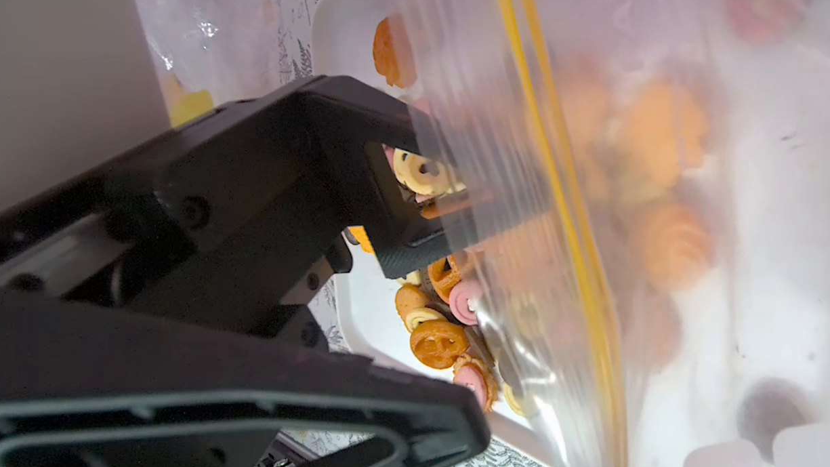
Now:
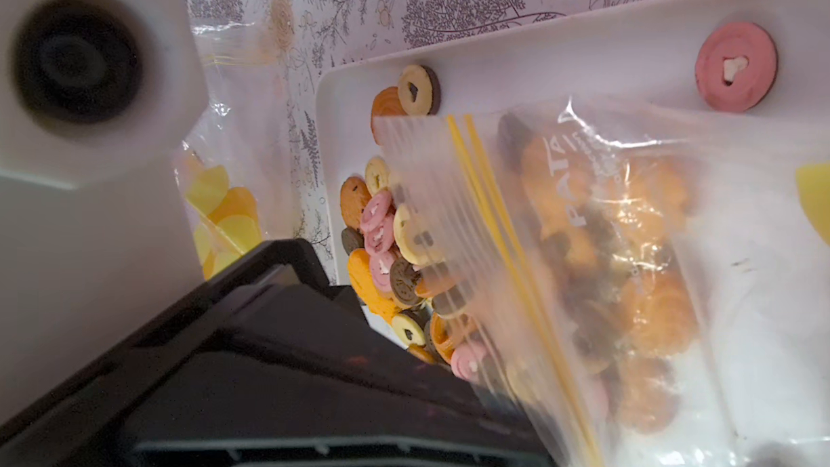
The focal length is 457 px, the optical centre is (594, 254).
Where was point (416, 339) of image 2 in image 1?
[411, 279]
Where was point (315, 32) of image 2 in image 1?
out of view
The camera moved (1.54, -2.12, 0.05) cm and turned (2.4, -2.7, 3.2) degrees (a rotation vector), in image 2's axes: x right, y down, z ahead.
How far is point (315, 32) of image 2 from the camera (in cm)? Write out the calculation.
In image 1: out of view, so can't triangulate
Depth by eye: about 36.5 cm
